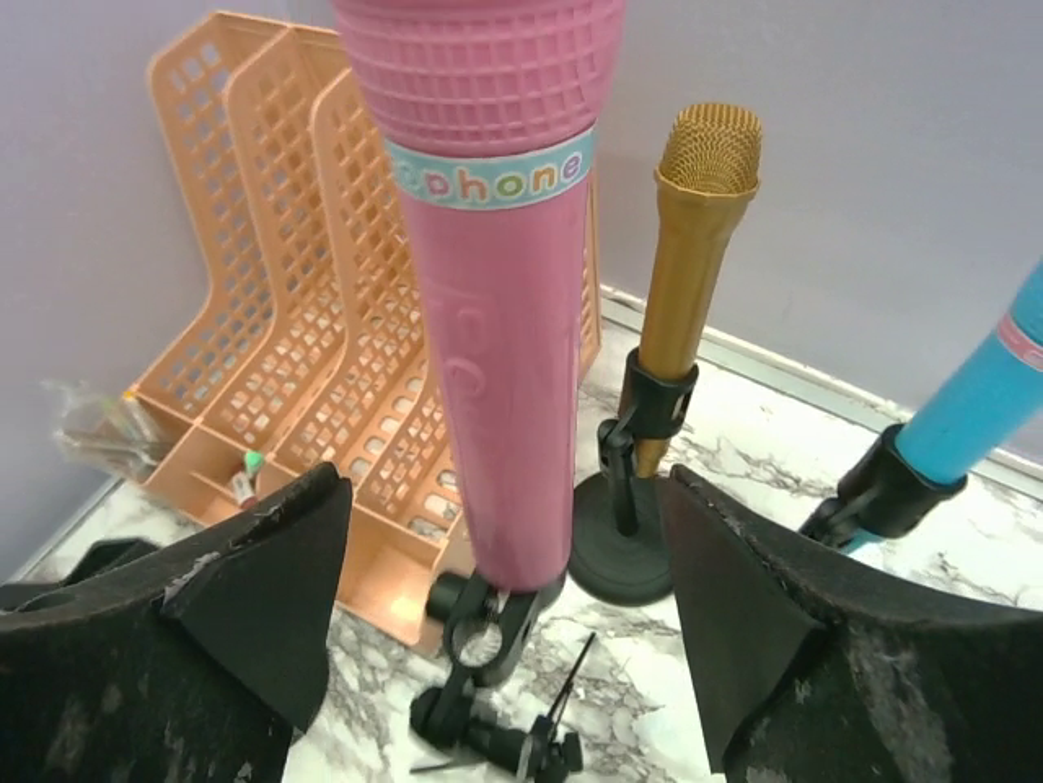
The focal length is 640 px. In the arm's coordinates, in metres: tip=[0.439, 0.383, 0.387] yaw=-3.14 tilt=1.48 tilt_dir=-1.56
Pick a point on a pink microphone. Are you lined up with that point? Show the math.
Pink microphone: at (488, 278)
Where the gripper would land if lowered vertically: (506, 497)
Error right in the image ≈ 0.005 m (measured in the arm's xy plane; from this camera angle, the point appears left of the landing spot)
Error up in the image ≈ 0.011 m
Image right, in the arm's axes = (cos(yaw), sin(yaw)) = (cos(-3.14), sin(-3.14)) = (-1.000, -0.002)
Image up, in the arm's axes = (-sin(yaw), cos(yaw)) = (0.002, -1.000)
Move = error right × image right + error up × image up = 0.005 × (-1.000, -0.002) + 0.011 × (0.002, -1.000) = (-0.005, -0.011) m
Target = tip + move = (0.439, 0.383) + (-0.005, -0.011) = (0.434, 0.372) m
Length of the move = √((-0.005)² + (-0.011)²) = 0.012 m
Lined up (within 0.02 m)? 0.012 < 0.02, so yes
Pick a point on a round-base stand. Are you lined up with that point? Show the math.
Round-base stand: at (620, 563)
Where the gripper would land if lowered vertically: (506, 497)
Error right in the image ≈ 0.038 m
Error up in the image ≈ 0.104 m (measured in the arm's xy plane; from this camera angle, the point appears below the landing spot)
Image right, in the arm's axes = (cos(yaw), sin(yaw)) = (cos(-3.14), sin(-3.14)) = (-1.000, -0.002)
Image up, in the arm's axes = (-sin(yaw), cos(yaw)) = (0.002, -1.000)
Move = error right × image right + error up × image up = 0.038 × (-1.000, -0.002) + 0.104 × (0.002, -1.000) = (-0.038, -0.104) m
Target = tip + move = (0.439, 0.383) + (-0.038, -0.104) = (0.401, 0.279) m
Length of the move = √((-0.038)² + (-0.104)²) = 0.111 m
Lined up (within 0.02 m)? 0.111 ≥ 0.02, so no
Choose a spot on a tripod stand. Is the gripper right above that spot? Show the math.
Tripod stand: at (497, 628)
Where the gripper would land if lowered vertically: (506, 497)
Error right in the image ≈ -0.011 m
Error up in the image ≈ -0.016 m
Image right, in the arm's axes = (cos(yaw), sin(yaw)) = (cos(-3.14), sin(-3.14)) = (-1.000, -0.002)
Image up, in the arm's axes = (-sin(yaw), cos(yaw)) = (0.002, -1.000)
Move = error right × image right + error up × image up = -0.011 × (-1.000, -0.002) + (-0.016) × (0.002, -1.000) = (0.011, 0.016) m
Target = tip + move = (0.439, 0.383) + (0.011, 0.016) = (0.450, 0.399) m
Length of the move = √(0.011² + 0.016²) = 0.019 m
Lined up (within 0.02 m)? 0.019 < 0.02, so yes
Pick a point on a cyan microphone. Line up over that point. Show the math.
Cyan microphone: at (978, 408)
Where the gripper would land if lowered vertically: (506, 497)
Error right in the image ≈ 0.188 m
Error up in the image ≈ 0.081 m
Image right, in the arm's axes = (cos(yaw), sin(yaw)) = (cos(-3.14), sin(-3.14)) = (-1.000, -0.002)
Image up, in the arm's axes = (-sin(yaw), cos(yaw)) = (0.002, -1.000)
Move = error right × image right + error up × image up = 0.188 × (-1.000, -0.002) + 0.081 × (0.002, -1.000) = (-0.188, -0.081) m
Target = tip + move = (0.439, 0.383) + (-0.188, -0.081) = (0.251, 0.302) m
Length of the move = √((-0.188)² + (-0.081)²) = 0.205 m
Lined up before the move (within 0.02 m)? 0.205 ≥ 0.02, so no
